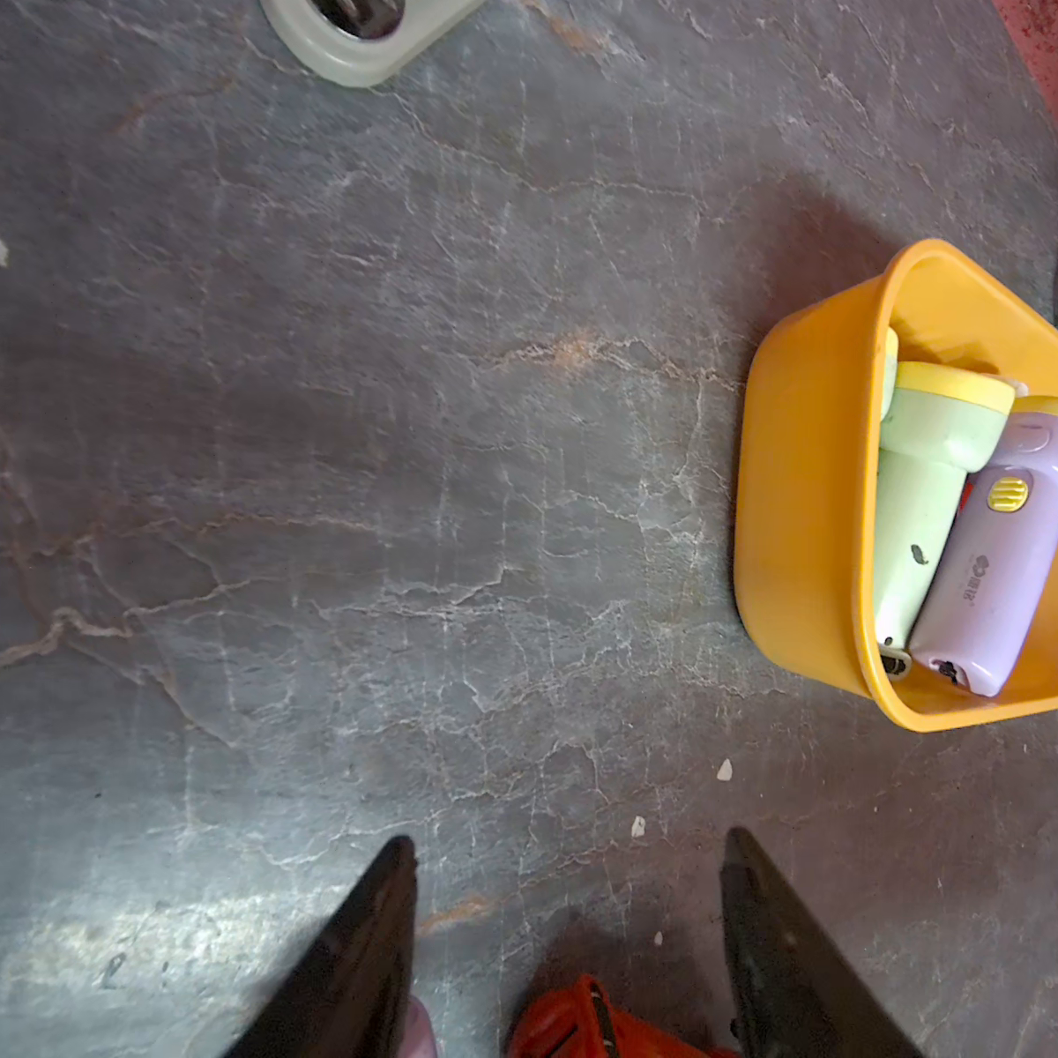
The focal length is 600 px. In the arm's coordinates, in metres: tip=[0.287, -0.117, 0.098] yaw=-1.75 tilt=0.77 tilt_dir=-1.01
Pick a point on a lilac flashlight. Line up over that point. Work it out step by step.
Lilac flashlight: at (1037, 479)
Going straight down, the gripper lands at: (389, 722)
Offset right in the picture ~ 0.248 m
Offset up in the picture ~ 0.069 m
Picture right, in the arm's axes = (cos(yaw), sin(yaw)) = (cos(-1.75), sin(-1.75)) = (-0.178, -0.984)
Picture up, in the arm's axes = (-sin(yaw), cos(yaw)) = (0.984, -0.178)
Move = offset right * picture right + offset up * picture up = 0.248 * (-0.178, -0.984) + 0.069 * (0.984, -0.178) = (0.024, -0.256) m
Goal = tip + move = (0.287, -0.117) + (0.024, -0.256) = (0.311, -0.373) m
Length of the move = sqrt(0.024**2 + (-0.256)**2) = 0.257 m
Lined up already (within 0.02 m)? 0.257 >= 0.02, so no
